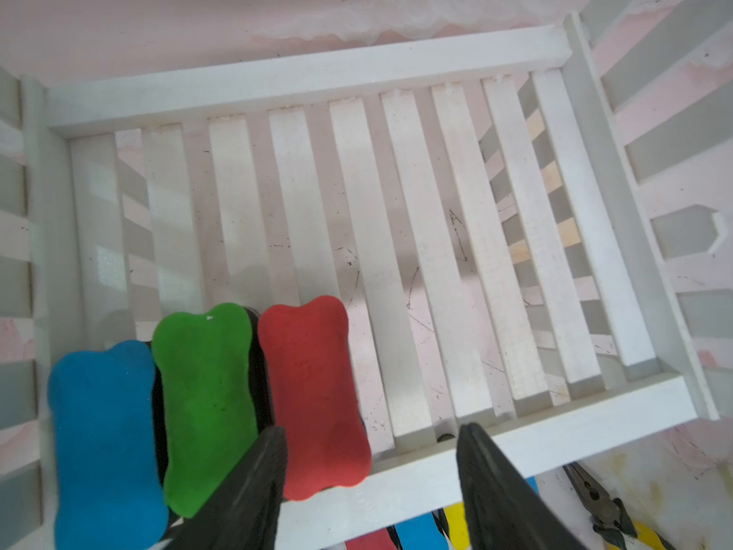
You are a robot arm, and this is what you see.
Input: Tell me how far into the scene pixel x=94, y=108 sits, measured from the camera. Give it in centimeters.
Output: 14.4
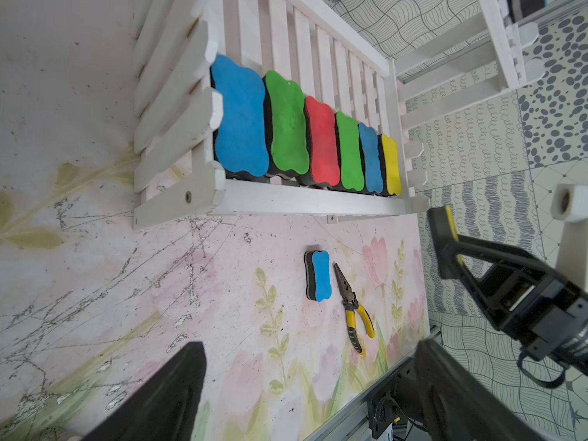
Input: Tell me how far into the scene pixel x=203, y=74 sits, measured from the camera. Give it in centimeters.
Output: 14.5
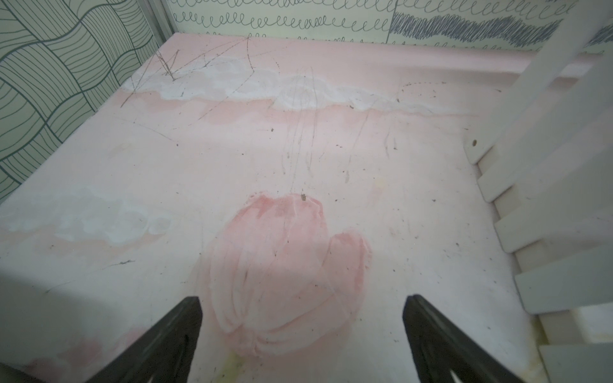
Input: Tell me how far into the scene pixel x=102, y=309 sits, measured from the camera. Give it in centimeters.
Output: 13.7
